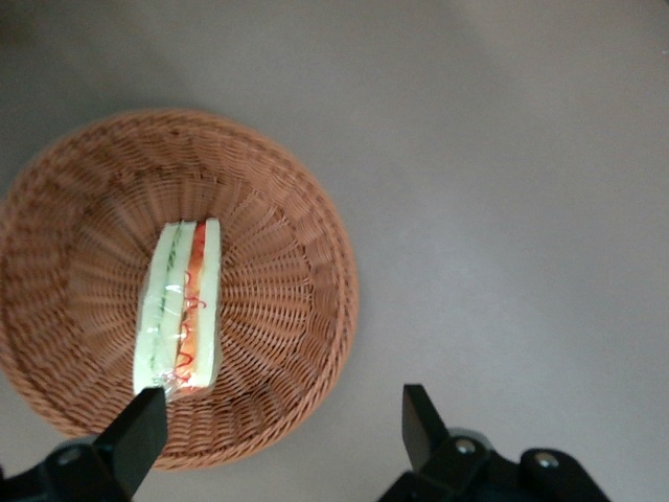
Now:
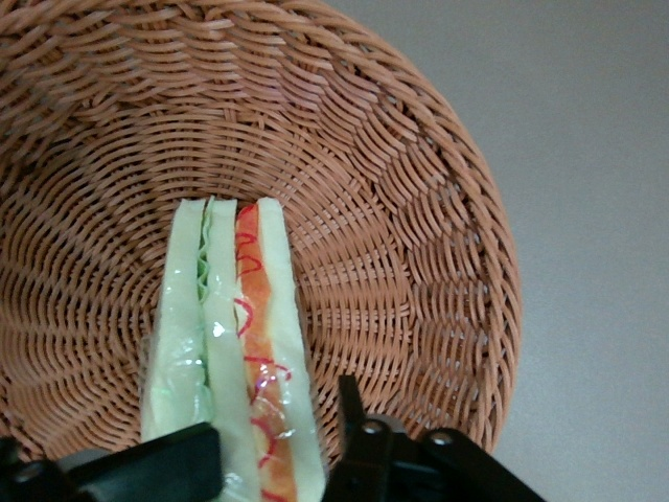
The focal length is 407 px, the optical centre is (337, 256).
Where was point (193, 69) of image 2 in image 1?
[175, 153]
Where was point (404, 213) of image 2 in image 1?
[299, 226]
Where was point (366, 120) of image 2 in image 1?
[270, 177]
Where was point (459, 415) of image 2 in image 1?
[332, 339]
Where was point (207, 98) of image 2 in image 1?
[185, 169]
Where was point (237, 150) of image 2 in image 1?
[202, 194]
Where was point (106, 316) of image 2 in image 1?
[134, 291]
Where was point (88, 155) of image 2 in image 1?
[121, 204]
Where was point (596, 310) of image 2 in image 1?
[429, 279]
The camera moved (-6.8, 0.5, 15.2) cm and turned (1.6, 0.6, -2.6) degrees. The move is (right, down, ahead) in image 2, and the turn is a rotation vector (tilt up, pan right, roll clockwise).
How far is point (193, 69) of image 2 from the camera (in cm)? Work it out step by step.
Same point in image 1: (175, 153)
Lens distortion: small
With the camera's turn undone = (175, 153) rotated by (-1.6, -0.6, 2.6) degrees = (176, 157)
Parallax in y = 157 - 69 = 88 px
Pixels from centre = 157 - 256 = -99 px
Depth = (focal length * move down - pixels from centre * move ahead) / parallax = (407 * 0.5 - (-99) * 15.2) / 88 = (203.5 - (-1504.8)) / 88 = 1708.3 / 88 = 19.4 cm
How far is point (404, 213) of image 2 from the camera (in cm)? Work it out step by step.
Same point in image 1: (299, 226)
Lens distortion: small
With the camera's turn undone = (299, 226) rotated by (-1.6, -0.6, 2.6) degrees = (296, 236)
Parallax in x = 296 - 404 = -108 px
Pixels from centre = 296 - 337 = -41 px
Depth = (focal length * move right - pixels from centre * move ahead) / parallax = (407 * (-6.8) - (-41) * 15.2) / (-108) = (-2767.6 - (-623.2)) / (-108) = -2144.4 / (-108) = 19.9 cm
